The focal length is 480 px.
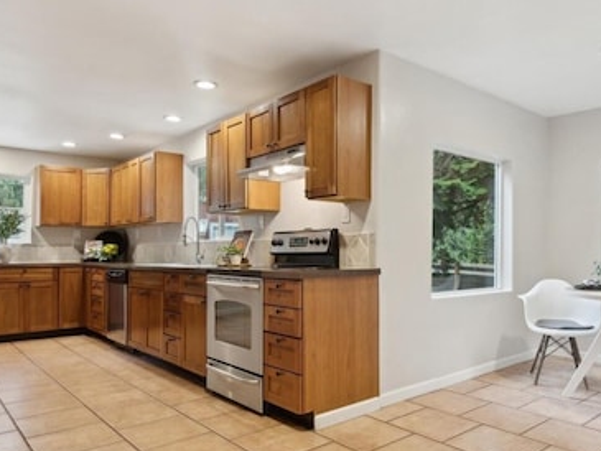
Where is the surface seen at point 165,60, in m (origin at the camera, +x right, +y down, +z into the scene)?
(-0.93, -1.16, 3.60)

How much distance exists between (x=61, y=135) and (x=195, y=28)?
3.47m

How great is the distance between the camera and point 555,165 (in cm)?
462

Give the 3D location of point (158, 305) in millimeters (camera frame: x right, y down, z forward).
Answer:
(-1238, 725, 4390)

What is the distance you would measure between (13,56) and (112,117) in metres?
1.50

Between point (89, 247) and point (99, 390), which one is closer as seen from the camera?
point (99, 390)

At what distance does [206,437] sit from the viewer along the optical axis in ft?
8.93

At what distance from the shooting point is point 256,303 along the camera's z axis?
313cm

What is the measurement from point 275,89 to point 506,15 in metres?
1.96

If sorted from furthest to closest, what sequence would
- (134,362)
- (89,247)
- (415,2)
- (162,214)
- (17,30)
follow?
(89,247), (162,214), (134,362), (17,30), (415,2)

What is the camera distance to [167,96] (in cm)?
439

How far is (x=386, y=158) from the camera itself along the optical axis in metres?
3.27

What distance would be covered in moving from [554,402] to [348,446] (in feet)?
5.36

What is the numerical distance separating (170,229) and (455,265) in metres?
3.56

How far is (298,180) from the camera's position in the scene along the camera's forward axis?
404 cm

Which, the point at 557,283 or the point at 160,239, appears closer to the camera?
the point at 557,283

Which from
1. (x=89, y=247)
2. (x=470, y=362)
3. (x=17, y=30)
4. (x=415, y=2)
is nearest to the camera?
(x=415, y=2)

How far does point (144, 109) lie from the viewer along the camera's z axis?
480 centimetres

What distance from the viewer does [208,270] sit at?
3.64 metres

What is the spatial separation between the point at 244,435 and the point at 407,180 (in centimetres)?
198

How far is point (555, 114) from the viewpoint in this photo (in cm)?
457

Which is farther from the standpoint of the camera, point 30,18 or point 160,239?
point 160,239

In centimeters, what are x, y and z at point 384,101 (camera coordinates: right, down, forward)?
(58, -83, 328)
